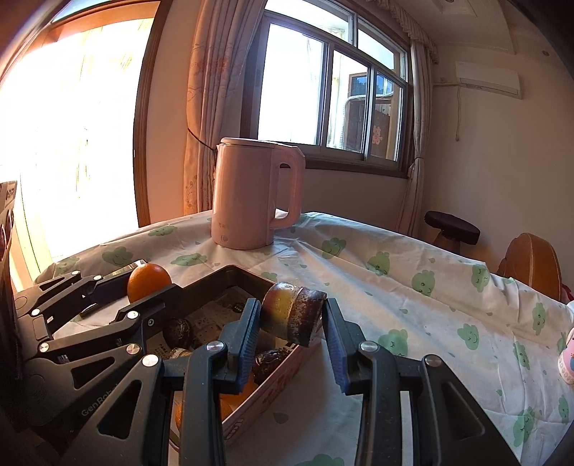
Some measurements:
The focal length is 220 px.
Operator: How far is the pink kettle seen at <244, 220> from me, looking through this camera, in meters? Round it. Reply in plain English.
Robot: Looking through the camera, the pink kettle seen at <244, 220> is about 0.42 m away.
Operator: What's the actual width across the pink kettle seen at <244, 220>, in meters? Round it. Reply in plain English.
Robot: The real-world width of the pink kettle seen at <244, 220> is close to 0.17 m.
